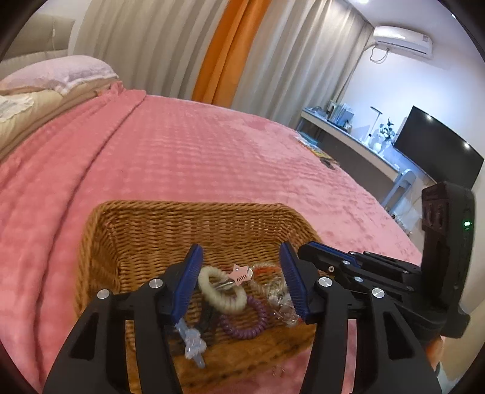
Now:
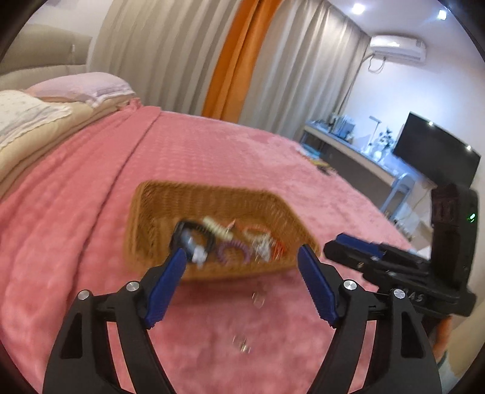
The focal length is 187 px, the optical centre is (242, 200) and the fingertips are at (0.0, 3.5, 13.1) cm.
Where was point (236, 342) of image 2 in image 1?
out of view
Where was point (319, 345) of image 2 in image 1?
out of view
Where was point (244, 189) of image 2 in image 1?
[251, 205]
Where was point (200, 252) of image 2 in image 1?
[196, 339]
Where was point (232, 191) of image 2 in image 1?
[234, 209]
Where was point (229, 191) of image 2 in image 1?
[230, 209]
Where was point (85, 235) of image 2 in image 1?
[36, 290]
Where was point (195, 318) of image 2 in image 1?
out of view
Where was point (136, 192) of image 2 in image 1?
[89, 223]
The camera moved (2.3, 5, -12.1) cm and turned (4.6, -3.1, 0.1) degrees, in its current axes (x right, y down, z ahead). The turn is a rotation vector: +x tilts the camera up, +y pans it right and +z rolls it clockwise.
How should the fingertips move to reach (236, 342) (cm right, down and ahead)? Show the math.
Same point in image 1: out of view, so can't triangulate
Depth ≈ 17.6 cm
Right of the camera ≈ -0.7 cm
Down from the camera ≈ 17.1 cm
Offset = (right, down, depth) − fingertips = (-0.7, 17.1, 17.6) − (0.0, 3.5, 13.1) = (-0.7, 13.6, 4.5) cm
Is that point where the fingertips would close? no
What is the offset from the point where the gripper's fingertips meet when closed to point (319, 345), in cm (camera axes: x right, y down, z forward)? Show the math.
Same point in image 1: out of view, so can't triangulate
Depth ≈ 18.7 cm
Right of the camera ≈ 10.9 cm
Down from the camera ≈ 20.5 cm
Offset = (right, down, depth) − fingertips = (10.9, 20.5, 18.7) − (0.0, 3.5, 13.1) = (10.9, 17.0, 5.6) cm
Is that point where the fingertips would close? no
